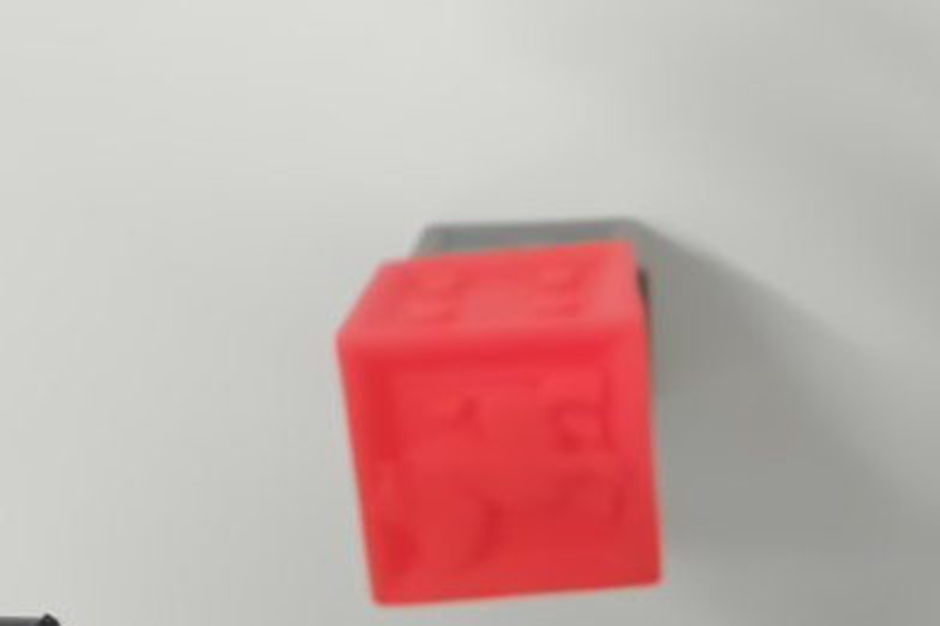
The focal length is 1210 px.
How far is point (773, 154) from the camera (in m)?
0.305
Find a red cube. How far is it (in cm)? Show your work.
Position in the image: (502, 428)
Opposite edges: (347, 435), (649, 410)
Apparent size = √((649 − 347)² + (435 − 410)²) = 303 px
Physical size ≈ 5.3 cm
Depth = focal length × physical size ÷ apparent size = 1210 × 5.3 ÷ 303 = 21.2 cm
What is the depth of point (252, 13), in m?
0.296
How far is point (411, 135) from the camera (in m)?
0.305
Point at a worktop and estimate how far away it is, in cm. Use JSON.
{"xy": [104, 70], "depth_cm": 30.1}
